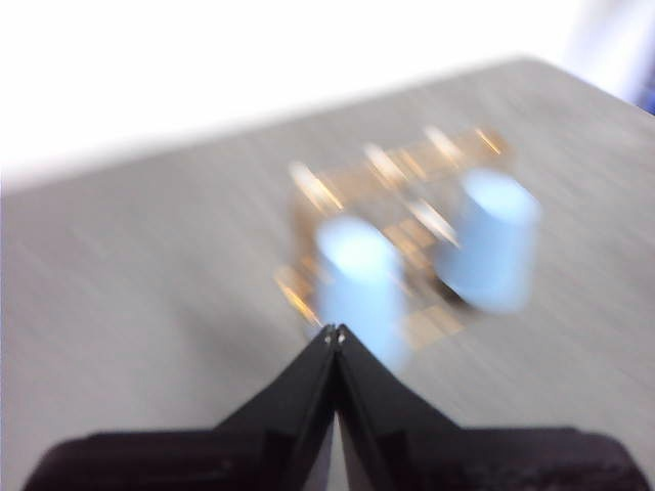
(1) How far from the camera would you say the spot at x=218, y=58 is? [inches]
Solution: Approx. 28.9 inches
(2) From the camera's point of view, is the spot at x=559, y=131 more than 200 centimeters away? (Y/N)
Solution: N
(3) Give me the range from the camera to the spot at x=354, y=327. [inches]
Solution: Approx. 16.2 inches
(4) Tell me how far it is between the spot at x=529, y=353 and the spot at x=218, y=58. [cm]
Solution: Approx. 61.3 centimeters
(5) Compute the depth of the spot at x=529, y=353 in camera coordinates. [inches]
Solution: Approx. 19.4 inches
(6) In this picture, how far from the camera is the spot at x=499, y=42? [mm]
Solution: Approx. 991 millimeters
